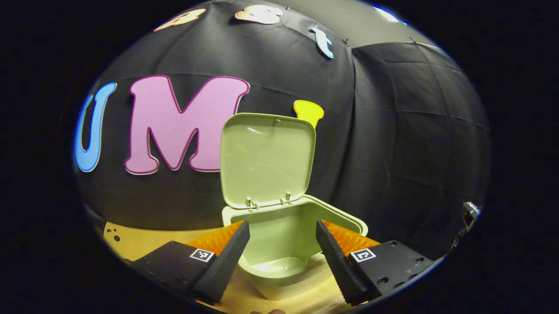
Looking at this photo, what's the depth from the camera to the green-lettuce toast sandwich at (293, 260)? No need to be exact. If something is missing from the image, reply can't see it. can't see it
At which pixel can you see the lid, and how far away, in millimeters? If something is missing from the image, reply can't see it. (266, 161), 258 millimetres
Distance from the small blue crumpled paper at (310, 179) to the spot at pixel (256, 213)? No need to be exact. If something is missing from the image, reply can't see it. can't see it
